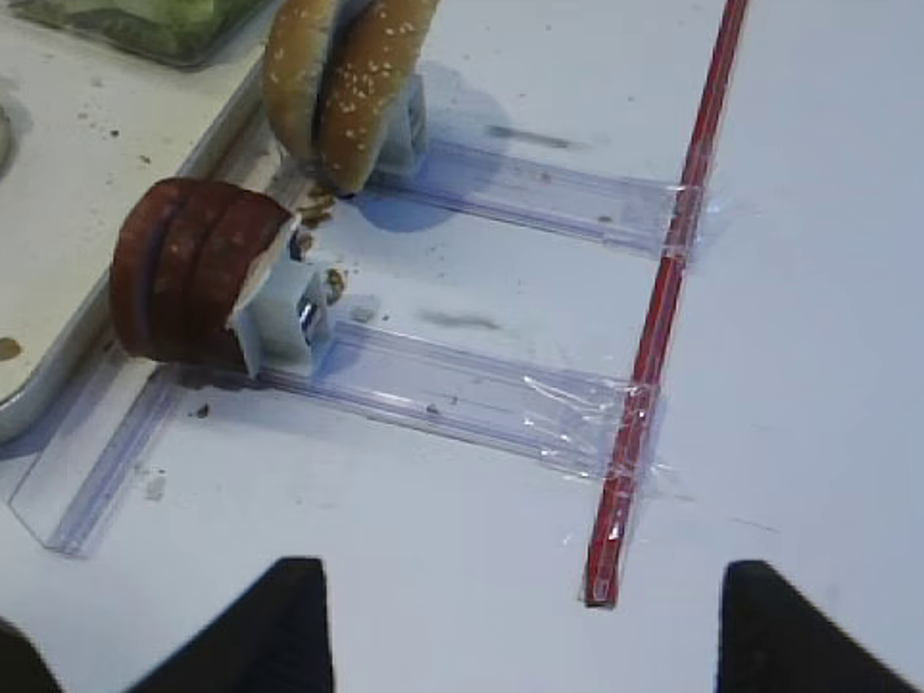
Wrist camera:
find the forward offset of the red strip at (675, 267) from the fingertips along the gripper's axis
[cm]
27.2 centimetres
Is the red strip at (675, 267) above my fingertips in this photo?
yes
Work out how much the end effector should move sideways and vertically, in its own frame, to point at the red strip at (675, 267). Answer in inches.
2.5 inches to the right; 1.1 inches down
